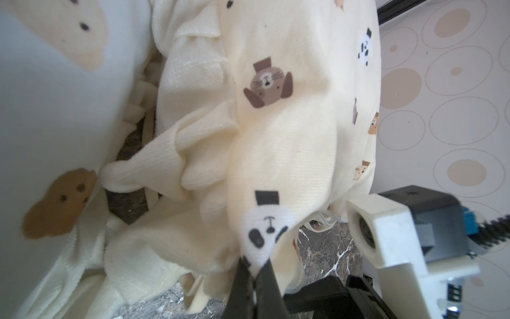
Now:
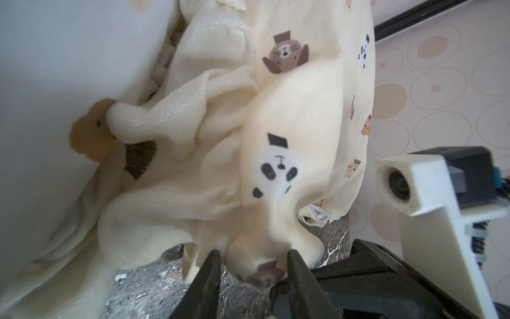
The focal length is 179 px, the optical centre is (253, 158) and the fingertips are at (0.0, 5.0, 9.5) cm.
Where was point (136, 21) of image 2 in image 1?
[86, 84]
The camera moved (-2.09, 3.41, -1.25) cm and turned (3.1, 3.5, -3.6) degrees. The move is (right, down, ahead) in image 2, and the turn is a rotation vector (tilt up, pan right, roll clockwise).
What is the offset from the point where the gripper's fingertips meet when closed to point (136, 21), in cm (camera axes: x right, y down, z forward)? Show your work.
Match in image 1: (86, 84)
Lens distortion: small
Corrected for the turn = (86, 84) rotated by (-3.1, -3.5, 3.6) degrees = (74, 80)
Parallax in x = 74 - 136 = -62 px
Pixels from centre = 74 - 253 = -179 px
Depth = (focal length * move right - pixels from centre * move ahead) / parallax = (179 * (-2.09) - (-179) * (-1.25)) / (-62) = (-374.11 - 223.75) / (-62) = -597.86 / (-62) = 9.6 cm
Right of the camera ≈ -6.3 cm
Down from the camera ≈ -7.0 cm
Offset = (right, down, depth) - fingertips = (-6.3, -7.0, 9.6) - (0.0, 5.0, 9.5) = (-6.3, -12.0, 0.1) cm
If I closed now, would that point be between the fingertips? no
